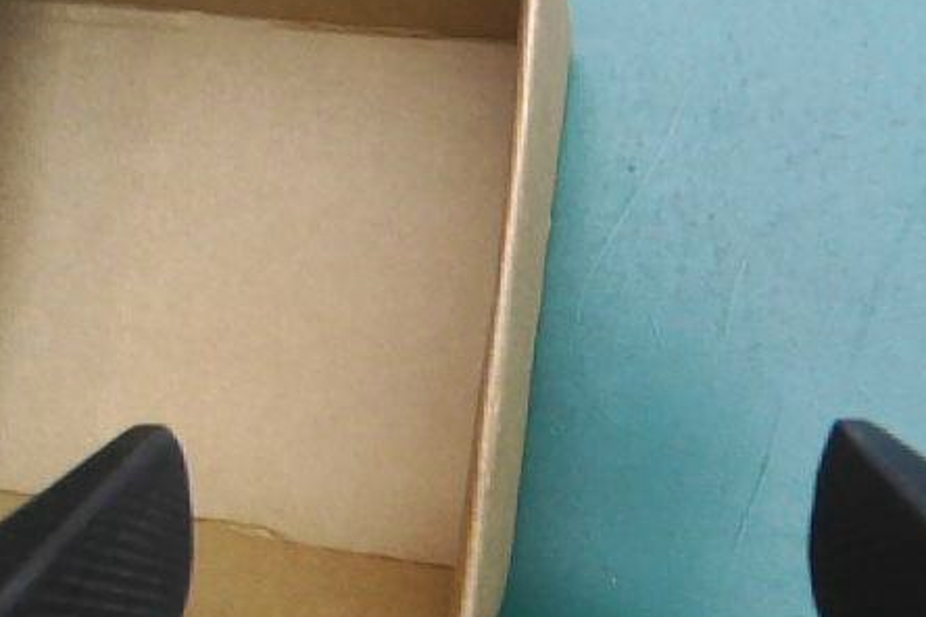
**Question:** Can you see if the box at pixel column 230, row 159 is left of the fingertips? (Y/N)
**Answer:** Y.

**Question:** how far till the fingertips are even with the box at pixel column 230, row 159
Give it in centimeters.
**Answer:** The approach depth from the fingertips to the box at pixel column 230, row 159 is about 24.6 cm.

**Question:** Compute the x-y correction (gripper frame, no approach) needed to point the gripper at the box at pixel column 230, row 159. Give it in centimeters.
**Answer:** Aligning the claw with the box at pixel column 230, row 159 in the gripper's frame takes 9.1 cm left and 3.4 cm down.

